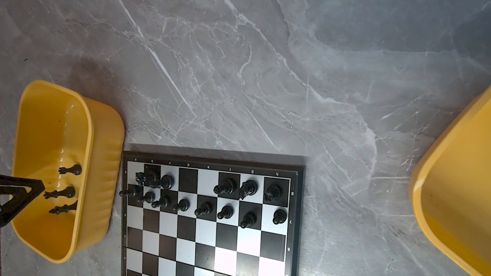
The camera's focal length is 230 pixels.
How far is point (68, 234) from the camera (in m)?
0.401
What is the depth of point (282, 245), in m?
0.280
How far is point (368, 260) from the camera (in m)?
0.264
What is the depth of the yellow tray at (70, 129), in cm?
37.6
